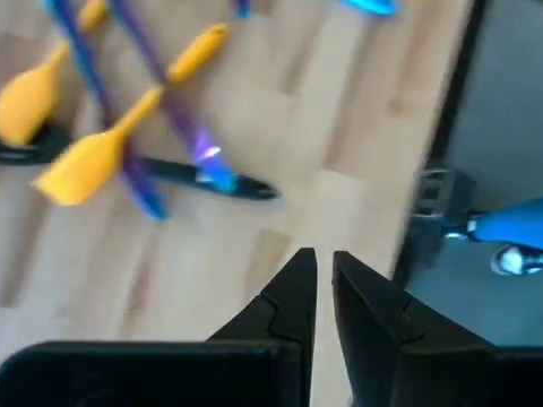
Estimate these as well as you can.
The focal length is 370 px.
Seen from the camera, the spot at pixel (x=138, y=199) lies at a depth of 12.3 in.
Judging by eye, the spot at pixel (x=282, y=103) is 13.5 in from the camera.
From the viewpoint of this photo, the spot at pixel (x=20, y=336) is 12.9 in away.
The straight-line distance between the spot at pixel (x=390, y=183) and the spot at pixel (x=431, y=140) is 2.4 in.
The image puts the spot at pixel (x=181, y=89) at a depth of 13.1 in.
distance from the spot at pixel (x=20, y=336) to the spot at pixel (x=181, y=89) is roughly 10.2 in
